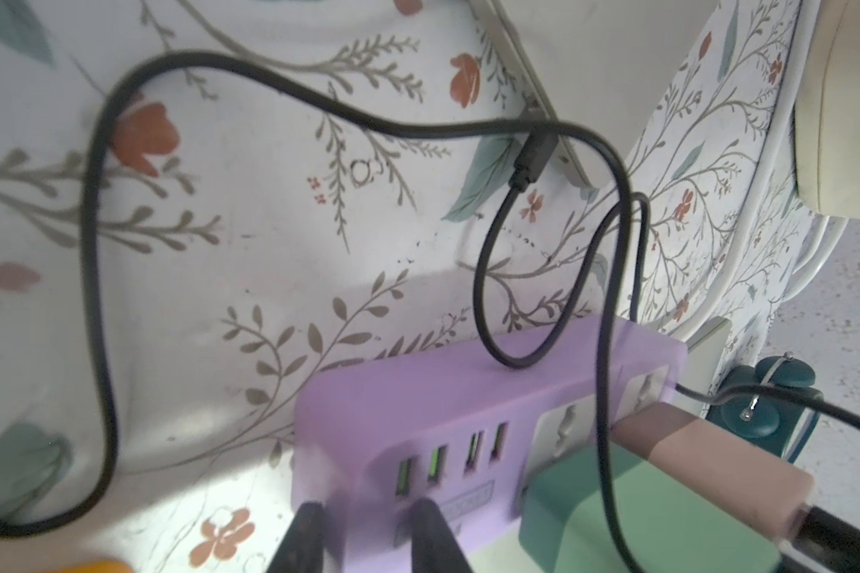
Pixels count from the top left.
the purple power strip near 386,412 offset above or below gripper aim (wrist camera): 1 inch up
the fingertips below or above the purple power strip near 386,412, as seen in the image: below
